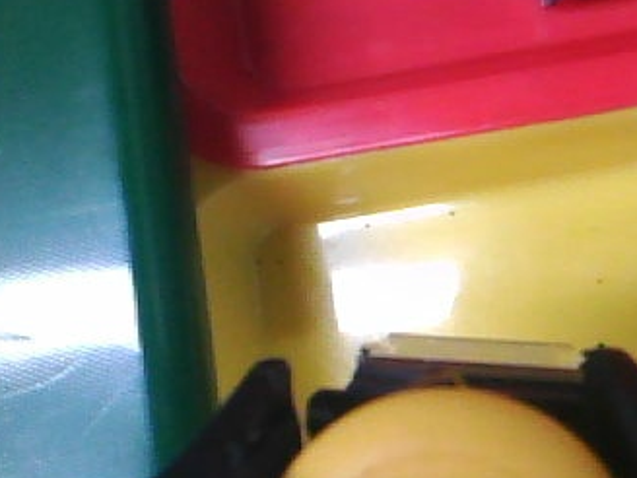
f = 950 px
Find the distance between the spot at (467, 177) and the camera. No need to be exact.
24 centimeters
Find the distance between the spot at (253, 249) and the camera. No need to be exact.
26 centimeters
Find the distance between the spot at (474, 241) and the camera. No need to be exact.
25 centimeters
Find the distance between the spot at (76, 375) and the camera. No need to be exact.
20 centimeters
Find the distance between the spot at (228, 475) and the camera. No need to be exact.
9 centimeters
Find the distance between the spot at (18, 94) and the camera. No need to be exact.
20 centimeters
